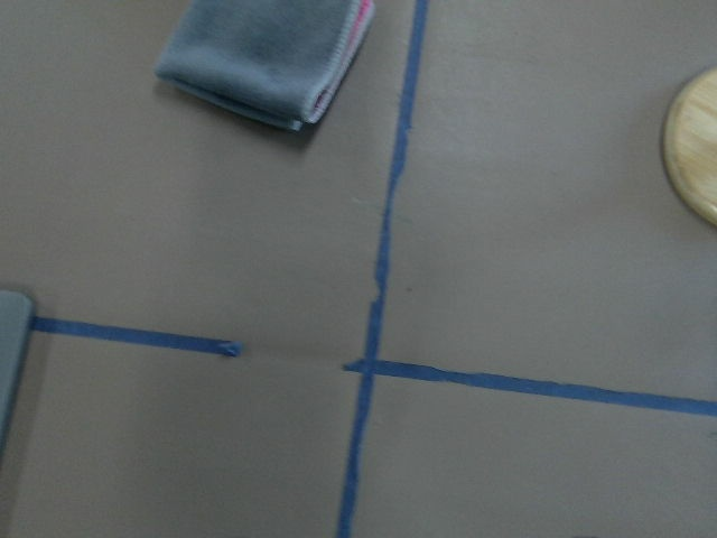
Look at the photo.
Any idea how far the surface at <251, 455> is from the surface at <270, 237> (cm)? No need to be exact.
It comes to 15 cm.

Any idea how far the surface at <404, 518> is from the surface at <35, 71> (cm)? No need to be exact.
It comes to 43 cm.

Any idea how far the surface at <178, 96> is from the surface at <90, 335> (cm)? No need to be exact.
It comes to 19 cm.

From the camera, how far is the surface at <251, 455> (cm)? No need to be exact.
Maybe 36 cm.

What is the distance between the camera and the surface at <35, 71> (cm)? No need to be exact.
40 cm, roughly.

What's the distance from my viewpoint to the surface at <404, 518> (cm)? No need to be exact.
The depth is 35 cm.

